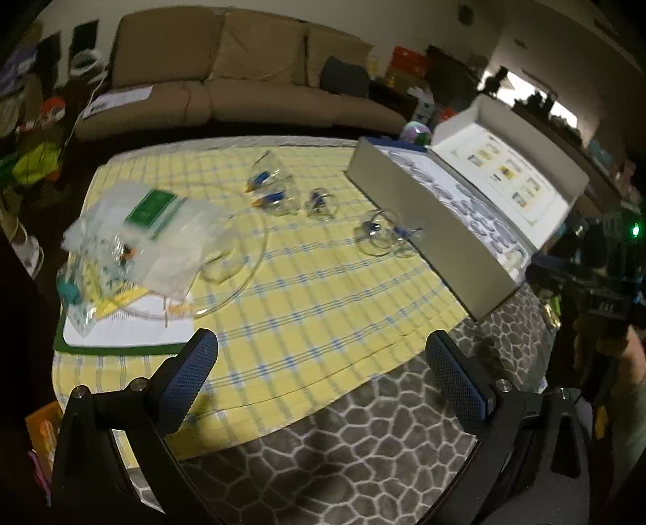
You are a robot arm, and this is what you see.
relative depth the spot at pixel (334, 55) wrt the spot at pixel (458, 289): 0.89 metres
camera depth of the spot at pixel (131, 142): 0.68 metres
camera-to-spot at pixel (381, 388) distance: 0.25 metres
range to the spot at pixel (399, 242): 0.44 metres
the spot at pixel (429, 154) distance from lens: 0.62 metres
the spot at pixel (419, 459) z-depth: 0.19 metres
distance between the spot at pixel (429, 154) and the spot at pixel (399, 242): 0.37 metres
